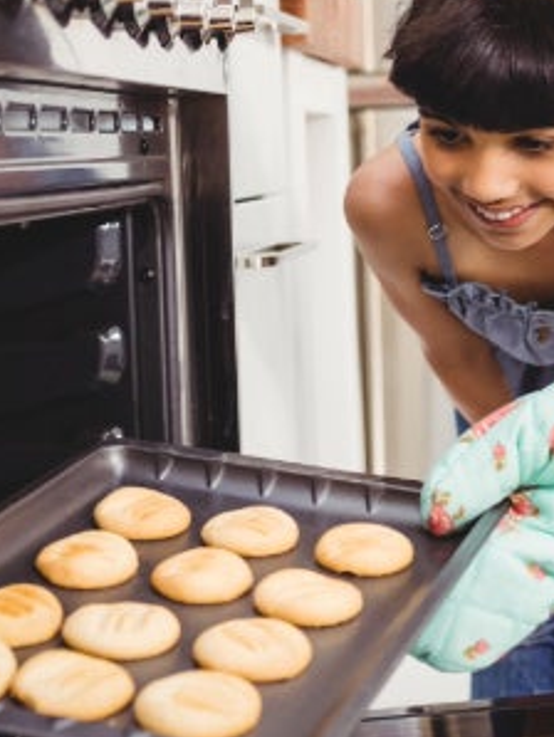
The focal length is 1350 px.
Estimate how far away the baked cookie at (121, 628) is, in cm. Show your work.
Endpoints: (61, 631), (181, 631)
Actual size ≈ 6.4 cm
Apparent size = 181 − 61 = 120 px
Depth = focal length × actual size / apparent size = 1350 × 6.4 / 120 = 72.0 cm
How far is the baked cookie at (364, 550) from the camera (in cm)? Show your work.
Endpoints: (314, 550), (414, 550)
Actual size ≈ 6.1 cm
Apparent size = 414 − 314 = 100 px
Depth = focal length × actual size / apparent size = 1350 × 6.1 / 100 = 82.3 cm
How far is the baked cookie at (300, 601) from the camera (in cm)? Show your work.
Endpoints: (256, 583), (359, 613)
Actual size ≈ 6.1 cm
Apparent size = √((359 − 256)² + (613 − 583)²) = 107 px
Depth = focal length × actual size / apparent size = 1350 × 6.1 / 107 = 77.0 cm
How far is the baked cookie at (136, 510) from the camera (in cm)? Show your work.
Endpoints: (98, 502), (187, 531)
Actual size ≈ 5.7 cm
Apparent size = √((187 − 98)² + (531 − 502)²) = 94 px
Depth = focal length × actual size / apparent size = 1350 × 5.7 / 94 = 81.9 cm
